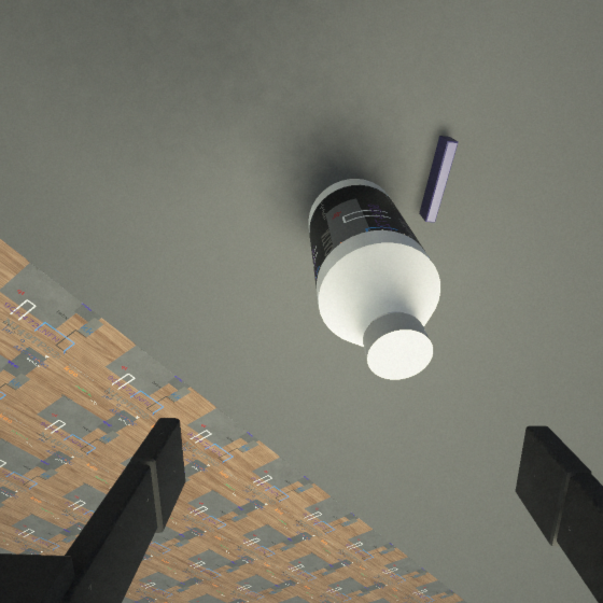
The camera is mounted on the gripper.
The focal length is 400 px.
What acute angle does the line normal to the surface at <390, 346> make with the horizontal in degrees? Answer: 90
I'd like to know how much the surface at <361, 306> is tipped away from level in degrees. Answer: 56
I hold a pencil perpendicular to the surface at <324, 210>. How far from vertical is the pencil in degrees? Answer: 90
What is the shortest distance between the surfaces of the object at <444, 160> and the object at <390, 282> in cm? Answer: 1.9
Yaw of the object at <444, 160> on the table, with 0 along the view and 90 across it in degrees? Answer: 8
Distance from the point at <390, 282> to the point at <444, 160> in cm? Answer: 12.8
